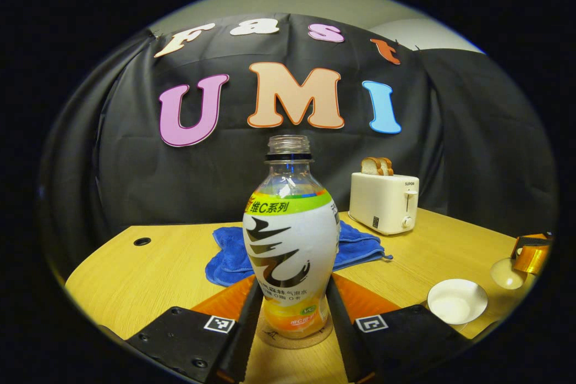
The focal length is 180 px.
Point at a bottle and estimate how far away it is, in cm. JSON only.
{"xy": [289, 219], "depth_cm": 8.3}
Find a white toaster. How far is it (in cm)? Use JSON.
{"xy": [382, 194], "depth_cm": 40.1}
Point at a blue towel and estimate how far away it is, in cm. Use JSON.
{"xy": [228, 268], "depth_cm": 24.9}
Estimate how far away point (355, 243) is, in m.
0.304
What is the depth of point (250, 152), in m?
0.576
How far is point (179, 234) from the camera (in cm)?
40.9
